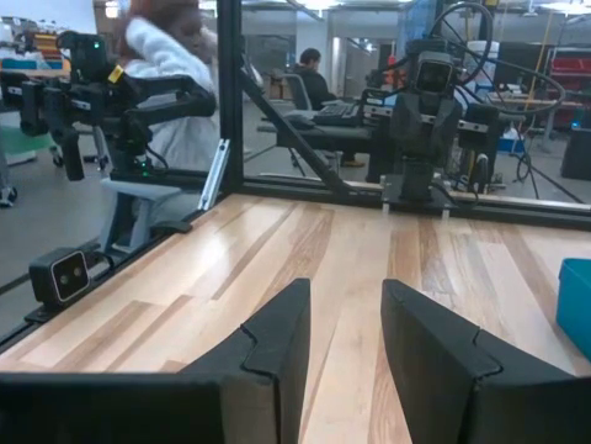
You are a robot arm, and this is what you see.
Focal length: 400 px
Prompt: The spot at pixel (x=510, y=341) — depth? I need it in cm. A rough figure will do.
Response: Estimated at 39 cm.

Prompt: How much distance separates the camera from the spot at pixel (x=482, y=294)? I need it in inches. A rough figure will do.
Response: That's 18 in.

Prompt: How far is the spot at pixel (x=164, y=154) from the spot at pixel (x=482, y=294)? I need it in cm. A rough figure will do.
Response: Looks like 71 cm.

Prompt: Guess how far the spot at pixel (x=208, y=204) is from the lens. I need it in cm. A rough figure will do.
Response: The depth is 73 cm.

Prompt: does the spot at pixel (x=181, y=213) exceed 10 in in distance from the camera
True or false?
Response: true

